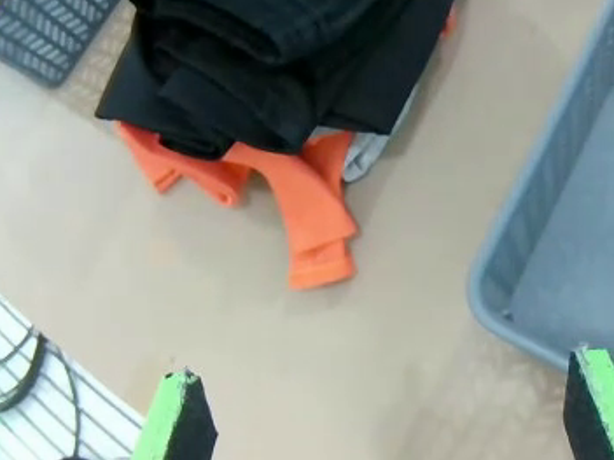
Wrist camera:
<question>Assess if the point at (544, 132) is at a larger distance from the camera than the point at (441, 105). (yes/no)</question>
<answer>No.</answer>
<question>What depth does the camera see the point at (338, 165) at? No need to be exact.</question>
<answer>~0.43 m.</answer>
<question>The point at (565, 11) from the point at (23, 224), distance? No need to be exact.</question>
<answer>~0.50 m.</answer>
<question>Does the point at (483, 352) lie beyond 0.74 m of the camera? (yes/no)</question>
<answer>No.</answer>
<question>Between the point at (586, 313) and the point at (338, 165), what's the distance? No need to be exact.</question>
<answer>~0.19 m.</answer>
